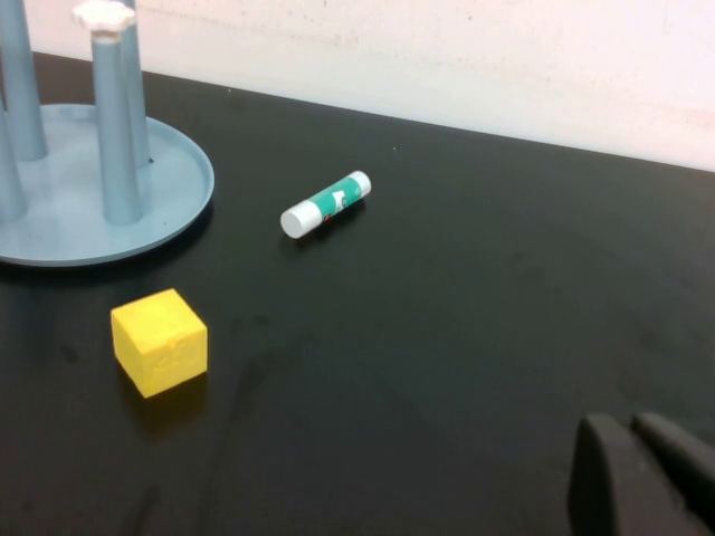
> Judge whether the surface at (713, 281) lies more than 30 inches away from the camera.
no
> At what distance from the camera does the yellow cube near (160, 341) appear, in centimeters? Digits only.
32.7
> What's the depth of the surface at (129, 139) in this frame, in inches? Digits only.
16.5
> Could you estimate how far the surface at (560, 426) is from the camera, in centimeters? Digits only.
37.2
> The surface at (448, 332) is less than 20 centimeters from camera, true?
no
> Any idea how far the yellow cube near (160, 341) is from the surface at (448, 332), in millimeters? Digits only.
175
